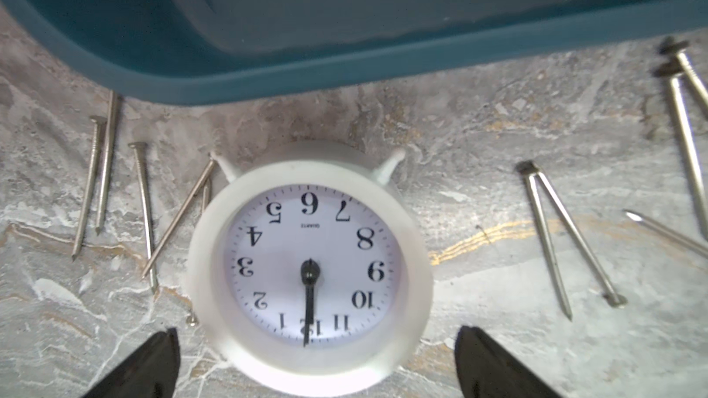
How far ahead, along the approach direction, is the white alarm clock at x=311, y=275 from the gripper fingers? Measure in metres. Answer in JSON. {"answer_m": 0.016}
